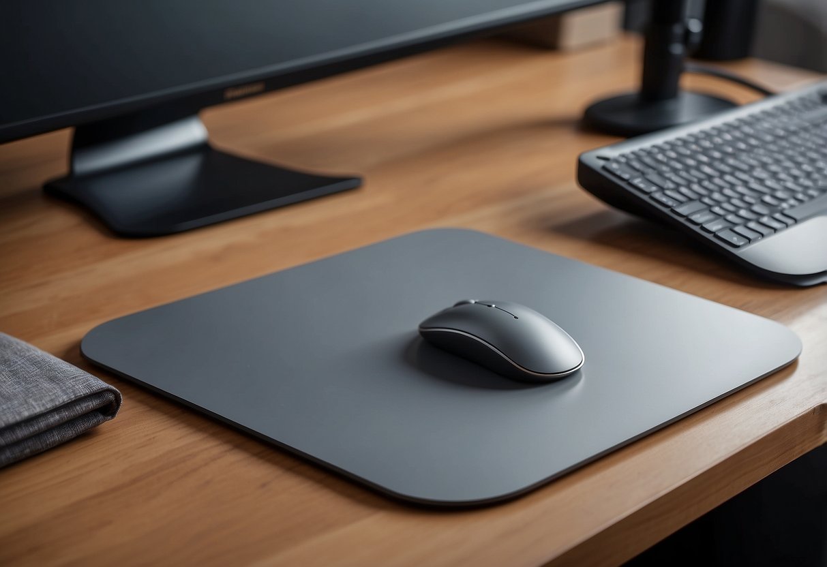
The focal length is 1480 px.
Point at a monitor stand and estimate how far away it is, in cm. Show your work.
Location: (174, 176)
Edges: (50, 181), (356, 186)
Apparent size = sqrt((356 - 50)^2 + (186 - 181)^2) = 306 px
Actual size: about 22.3 cm
Distance from the camera = focal length * actual size / apparent size = 1480 * 22.3 / 306 = 107.9 cm
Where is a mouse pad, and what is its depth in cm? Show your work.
Location: (433, 397)
Edges: (81, 348), (785, 363)
Apparent size = sqrt((785 - 81)^2 + (363 - 348)^2) = 704 px
Actual size: about 39.7 cm
Distance from the camera = focal length * actual size / apparent size = 1480 * 39.7 / 704 = 83.5 cm
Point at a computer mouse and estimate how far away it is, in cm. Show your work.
Location: (505, 339)
Edges: (426, 319), (583, 360)
Apparent size = sqrt((583 - 426)^2 + (360 - 319)^2) = 162 px
Actual size: about 8.9 cm
Distance from the camera = focal length * actual size / apparent size = 1480 * 8.9 / 162 = 81.3 cm
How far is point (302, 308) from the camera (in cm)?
89.7
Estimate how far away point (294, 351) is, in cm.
84.7
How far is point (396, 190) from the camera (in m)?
1.11
